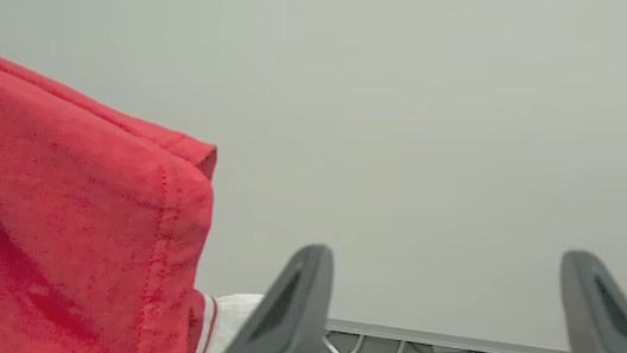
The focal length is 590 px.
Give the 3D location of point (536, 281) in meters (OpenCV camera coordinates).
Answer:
(0.272, 0.128, 0.677)

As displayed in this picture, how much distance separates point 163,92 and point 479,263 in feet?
1.392

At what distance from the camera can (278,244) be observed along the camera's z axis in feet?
2.542

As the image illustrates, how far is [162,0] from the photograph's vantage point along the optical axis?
0.699m

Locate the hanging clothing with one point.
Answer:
[42,289]

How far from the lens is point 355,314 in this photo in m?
0.782

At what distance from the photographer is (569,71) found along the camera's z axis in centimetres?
57.7

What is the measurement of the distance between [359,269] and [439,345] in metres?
0.154

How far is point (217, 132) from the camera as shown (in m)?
0.740

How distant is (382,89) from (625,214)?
312 millimetres

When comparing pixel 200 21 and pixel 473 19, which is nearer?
pixel 473 19

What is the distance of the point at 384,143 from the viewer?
2.219 feet

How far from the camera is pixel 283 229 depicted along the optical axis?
30.14 inches

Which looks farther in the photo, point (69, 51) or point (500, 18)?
point (69, 51)

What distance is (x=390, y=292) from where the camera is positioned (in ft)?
2.464

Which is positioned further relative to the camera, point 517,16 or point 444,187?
point 444,187

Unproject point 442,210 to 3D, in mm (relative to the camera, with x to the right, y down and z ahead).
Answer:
(152, 40, 683)

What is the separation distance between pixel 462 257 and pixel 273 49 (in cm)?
32.5
